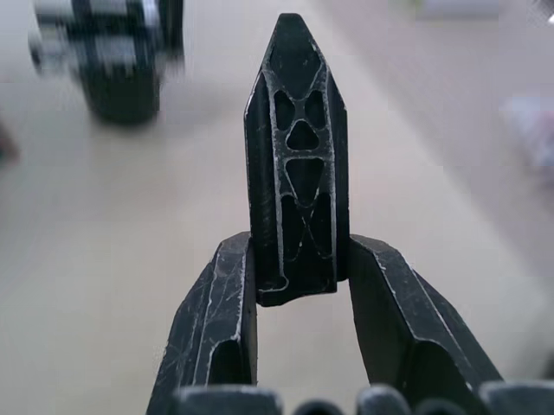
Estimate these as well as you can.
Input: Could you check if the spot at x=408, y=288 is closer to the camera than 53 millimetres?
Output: no
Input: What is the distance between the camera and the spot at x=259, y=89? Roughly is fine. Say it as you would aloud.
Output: eighty-six millimetres
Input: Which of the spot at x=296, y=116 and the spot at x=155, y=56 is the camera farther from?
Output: the spot at x=155, y=56
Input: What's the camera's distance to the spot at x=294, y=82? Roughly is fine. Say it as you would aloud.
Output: eighty-six millimetres
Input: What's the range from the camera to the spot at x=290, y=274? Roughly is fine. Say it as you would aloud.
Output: eighty-eight millimetres
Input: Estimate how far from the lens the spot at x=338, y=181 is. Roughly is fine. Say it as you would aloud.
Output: eighty-seven millimetres
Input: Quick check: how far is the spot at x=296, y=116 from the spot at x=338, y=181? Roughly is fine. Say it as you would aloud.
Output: twenty millimetres
